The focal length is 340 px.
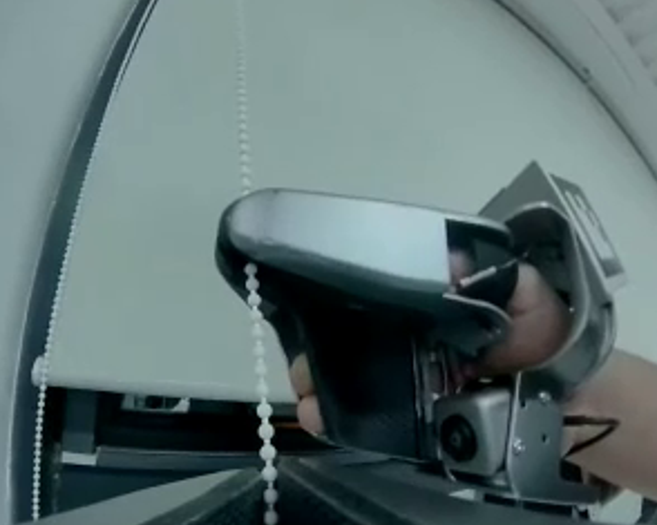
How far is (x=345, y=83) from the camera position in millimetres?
424

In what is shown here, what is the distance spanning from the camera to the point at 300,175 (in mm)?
337

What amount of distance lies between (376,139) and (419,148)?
0.072 m

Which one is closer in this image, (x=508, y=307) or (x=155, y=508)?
(x=155, y=508)

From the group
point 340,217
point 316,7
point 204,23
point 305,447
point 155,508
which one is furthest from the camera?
point 316,7

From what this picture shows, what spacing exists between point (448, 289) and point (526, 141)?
2.253 feet

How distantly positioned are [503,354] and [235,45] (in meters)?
0.418

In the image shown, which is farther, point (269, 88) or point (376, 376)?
point (269, 88)

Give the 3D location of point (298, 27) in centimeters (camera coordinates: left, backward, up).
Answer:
(3.1, -42.8, 32.8)

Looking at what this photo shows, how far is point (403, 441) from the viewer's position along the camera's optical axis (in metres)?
0.138

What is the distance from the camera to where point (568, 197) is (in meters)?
0.155

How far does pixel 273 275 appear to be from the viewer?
12.1 cm

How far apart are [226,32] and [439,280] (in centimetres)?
41.5

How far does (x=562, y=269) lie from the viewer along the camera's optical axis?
0.141m

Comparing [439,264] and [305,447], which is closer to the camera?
[439,264]

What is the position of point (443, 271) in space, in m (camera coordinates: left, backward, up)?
(-0.042, -0.122, -0.003)

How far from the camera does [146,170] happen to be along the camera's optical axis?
26.7 cm

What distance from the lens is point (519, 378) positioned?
139mm

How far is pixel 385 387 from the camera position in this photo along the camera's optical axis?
0.465 feet

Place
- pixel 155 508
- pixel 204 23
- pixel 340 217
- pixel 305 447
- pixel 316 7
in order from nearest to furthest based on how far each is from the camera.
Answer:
pixel 155 508 < pixel 340 217 < pixel 305 447 < pixel 204 23 < pixel 316 7

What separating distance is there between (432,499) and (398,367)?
7.1 centimetres

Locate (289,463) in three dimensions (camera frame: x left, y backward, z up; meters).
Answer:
(0.010, -0.090, -0.061)

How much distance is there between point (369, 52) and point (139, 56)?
330 millimetres
